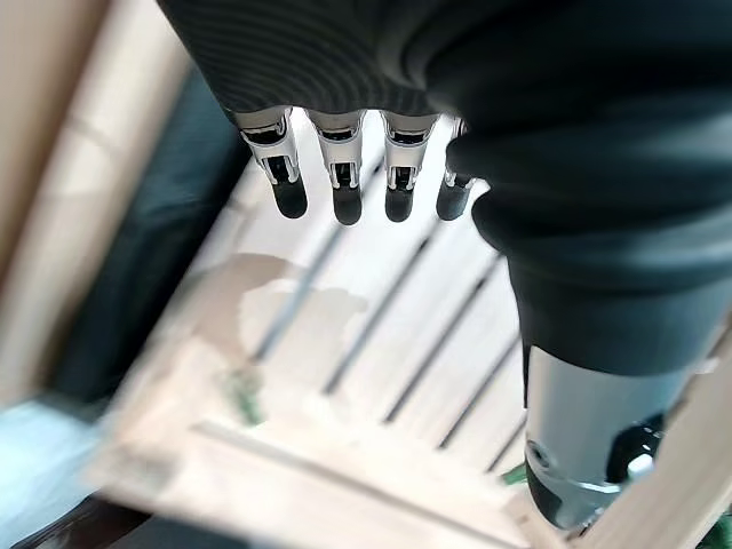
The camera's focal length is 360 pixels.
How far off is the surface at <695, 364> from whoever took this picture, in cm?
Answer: Around 7.5 centimeters.
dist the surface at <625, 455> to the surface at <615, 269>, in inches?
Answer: 2.0 inches
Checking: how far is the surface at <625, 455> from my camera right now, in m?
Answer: Roughly 0.084 meters.
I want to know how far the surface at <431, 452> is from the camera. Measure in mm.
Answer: 374 millimeters, roughly.
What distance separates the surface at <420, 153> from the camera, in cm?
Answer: 14.4 centimeters.
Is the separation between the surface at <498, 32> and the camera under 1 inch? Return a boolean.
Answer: False
